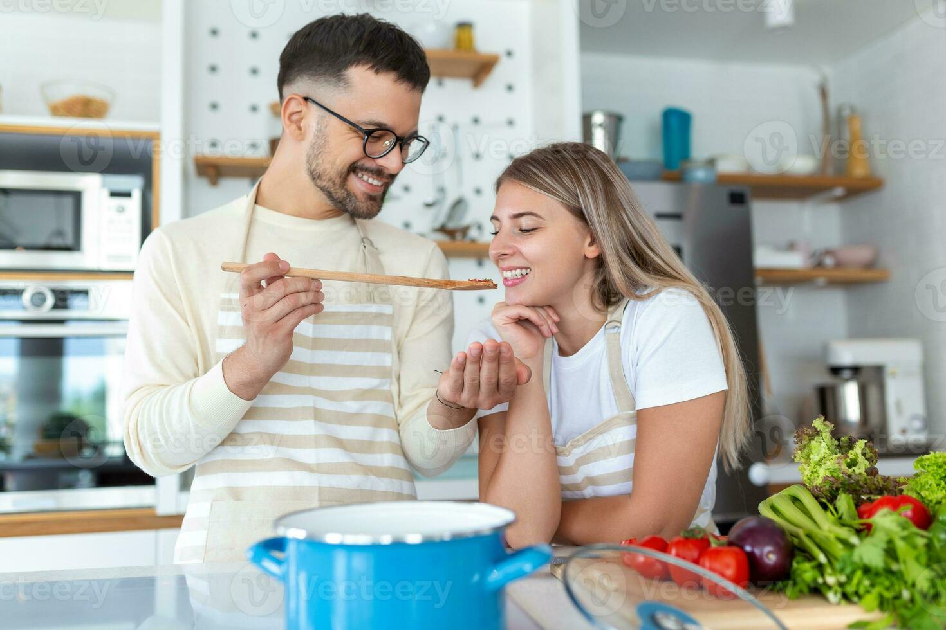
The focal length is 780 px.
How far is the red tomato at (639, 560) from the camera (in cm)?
60.3
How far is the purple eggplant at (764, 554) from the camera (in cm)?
69.9
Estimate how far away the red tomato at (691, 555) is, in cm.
74.5
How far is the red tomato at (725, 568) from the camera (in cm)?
69.8
